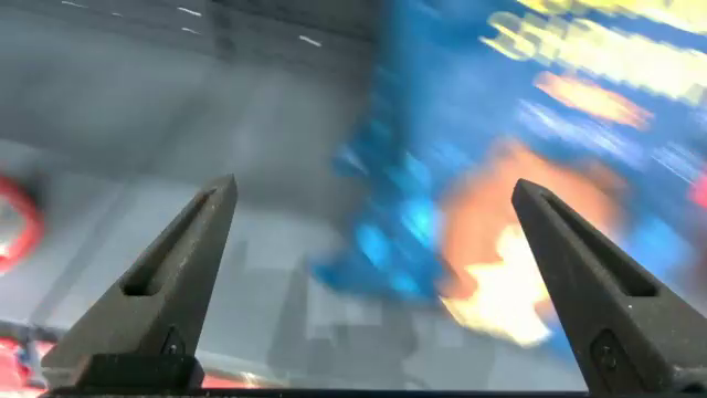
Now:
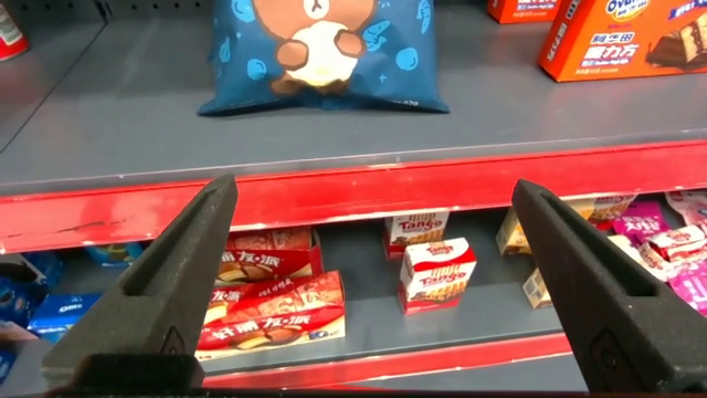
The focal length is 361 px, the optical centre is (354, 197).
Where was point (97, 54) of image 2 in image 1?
[216, 126]
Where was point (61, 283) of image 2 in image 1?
hidden
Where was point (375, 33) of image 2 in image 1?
hidden
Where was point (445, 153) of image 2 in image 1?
out of view
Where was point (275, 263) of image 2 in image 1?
hidden
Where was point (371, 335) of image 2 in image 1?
out of view
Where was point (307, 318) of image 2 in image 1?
out of view
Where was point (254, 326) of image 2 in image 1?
out of view
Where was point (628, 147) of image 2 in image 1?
out of view
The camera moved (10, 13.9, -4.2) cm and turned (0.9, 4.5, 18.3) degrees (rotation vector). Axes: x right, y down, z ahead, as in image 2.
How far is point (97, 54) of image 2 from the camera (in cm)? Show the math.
Same point in image 1: (216, 126)
Lens distortion: small
Corrected for the turn = (216, 126) rotated by (-0.9, -4.5, -18.3) degrees = (168, 182)
Disparity in y = 182 - 54 = 128 px
Pixels from centre = 182 - 197 = -15 px
Depth = (focal length × move down - pixels from centre × move ahead) / disparity = (361 × 13.9 - (-15) × (-4.2)) / 128 = (5017.9 - 63) / 128 = 4954.9 / 128 = 38.7 cm
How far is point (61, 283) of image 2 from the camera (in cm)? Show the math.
Same point in image 1: hidden, so can't triangulate
Estimated depth ≈ 64.6 cm
